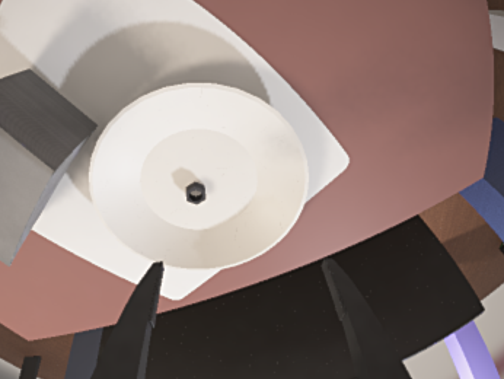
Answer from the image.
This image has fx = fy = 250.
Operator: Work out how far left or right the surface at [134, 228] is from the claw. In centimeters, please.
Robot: left by 9.2 cm
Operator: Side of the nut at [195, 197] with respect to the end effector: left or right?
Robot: left
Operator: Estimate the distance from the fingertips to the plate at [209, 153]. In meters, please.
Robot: 0.094 m
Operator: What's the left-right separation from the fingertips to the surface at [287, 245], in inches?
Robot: right by 2.4 in
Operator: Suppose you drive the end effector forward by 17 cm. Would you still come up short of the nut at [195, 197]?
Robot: no
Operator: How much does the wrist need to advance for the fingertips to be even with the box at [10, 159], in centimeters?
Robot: 0.9 cm
